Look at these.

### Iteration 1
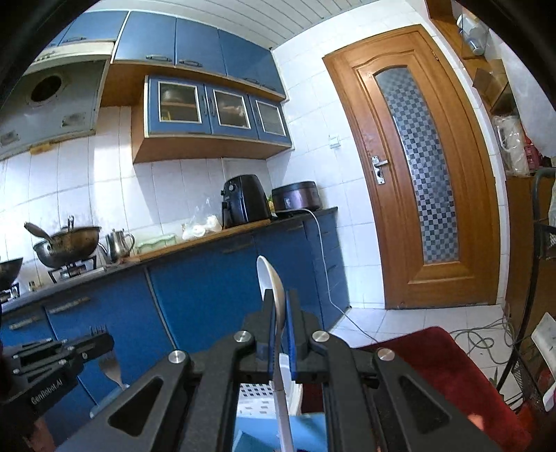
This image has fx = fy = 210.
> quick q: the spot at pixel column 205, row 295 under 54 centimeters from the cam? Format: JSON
{"value": false}
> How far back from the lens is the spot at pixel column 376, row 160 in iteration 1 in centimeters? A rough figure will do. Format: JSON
{"value_cm": 116}
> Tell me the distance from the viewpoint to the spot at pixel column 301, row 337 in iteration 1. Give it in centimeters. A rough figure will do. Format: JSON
{"value_cm": 8}

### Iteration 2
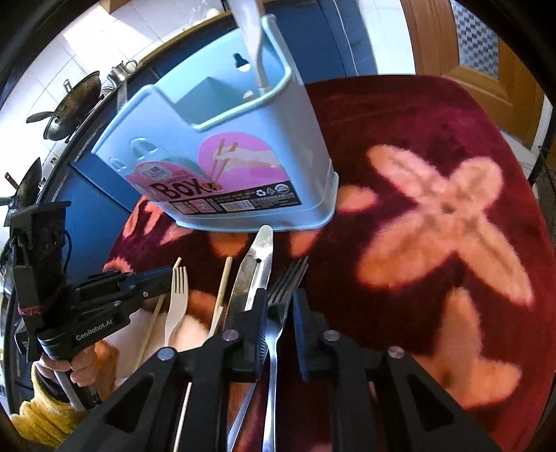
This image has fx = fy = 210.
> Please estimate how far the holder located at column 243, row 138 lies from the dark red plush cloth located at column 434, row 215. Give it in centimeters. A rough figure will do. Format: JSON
{"value_cm": 14}

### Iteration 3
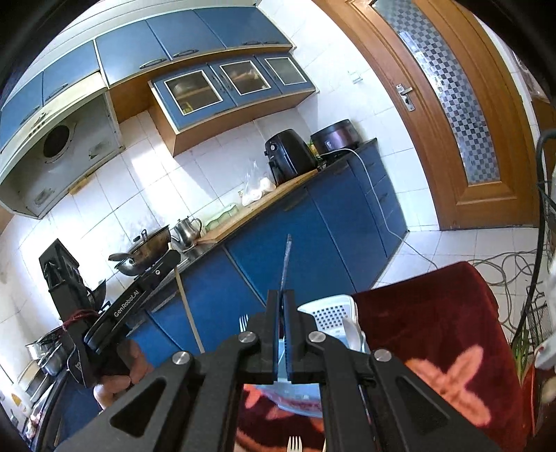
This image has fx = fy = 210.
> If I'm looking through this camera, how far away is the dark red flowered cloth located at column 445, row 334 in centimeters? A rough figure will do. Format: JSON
{"value_cm": 25}
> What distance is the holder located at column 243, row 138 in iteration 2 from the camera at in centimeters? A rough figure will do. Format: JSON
{"value_cm": 10}

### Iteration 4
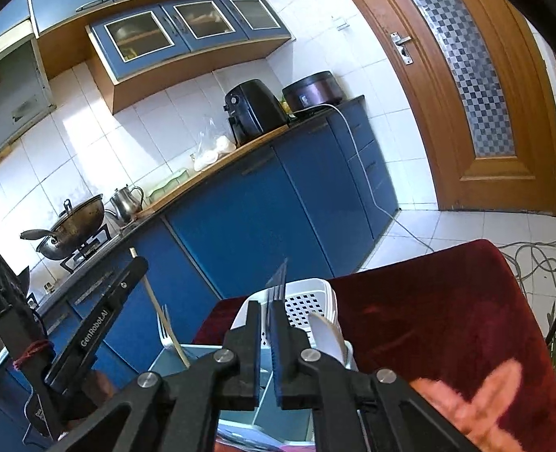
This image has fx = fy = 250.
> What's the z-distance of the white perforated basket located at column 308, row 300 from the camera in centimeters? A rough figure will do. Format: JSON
{"value_cm": 31}
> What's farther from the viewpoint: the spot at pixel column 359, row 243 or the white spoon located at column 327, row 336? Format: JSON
{"value": "spot at pixel column 359, row 243"}
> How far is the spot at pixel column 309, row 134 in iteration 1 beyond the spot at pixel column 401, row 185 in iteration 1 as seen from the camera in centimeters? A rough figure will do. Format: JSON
{"value_cm": 33}

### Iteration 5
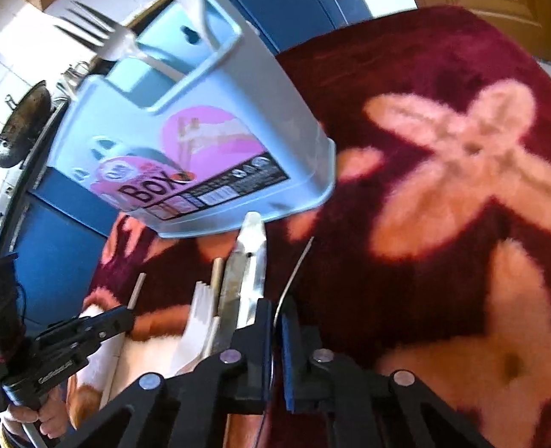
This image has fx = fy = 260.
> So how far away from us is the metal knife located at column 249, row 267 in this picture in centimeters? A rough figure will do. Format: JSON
{"value_cm": 15}
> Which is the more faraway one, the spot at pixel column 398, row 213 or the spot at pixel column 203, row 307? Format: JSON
{"value": "spot at pixel column 203, row 307"}
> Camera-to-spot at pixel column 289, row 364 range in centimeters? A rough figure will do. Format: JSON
{"value_cm": 8}
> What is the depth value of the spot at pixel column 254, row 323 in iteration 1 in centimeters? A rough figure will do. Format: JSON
{"value_cm": 9}
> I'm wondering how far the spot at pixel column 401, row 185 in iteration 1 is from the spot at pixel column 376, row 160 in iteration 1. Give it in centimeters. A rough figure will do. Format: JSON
{"value_cm": 22}
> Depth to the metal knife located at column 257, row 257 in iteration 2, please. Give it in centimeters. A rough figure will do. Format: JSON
{"value_cm": 15}
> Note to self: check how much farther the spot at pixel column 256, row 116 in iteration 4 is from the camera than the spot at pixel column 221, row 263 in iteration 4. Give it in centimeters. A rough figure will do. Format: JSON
{"value_cm": 28}
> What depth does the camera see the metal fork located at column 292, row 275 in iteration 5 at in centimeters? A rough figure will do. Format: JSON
{"value_cm": 14}
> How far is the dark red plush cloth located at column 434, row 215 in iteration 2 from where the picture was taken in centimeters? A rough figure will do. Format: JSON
{"value_cm": 12}
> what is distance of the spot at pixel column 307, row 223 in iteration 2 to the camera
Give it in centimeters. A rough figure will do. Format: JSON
{"value_cm": 16}
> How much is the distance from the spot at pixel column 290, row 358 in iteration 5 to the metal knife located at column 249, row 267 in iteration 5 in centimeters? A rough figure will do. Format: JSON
{"value_cm": 7}
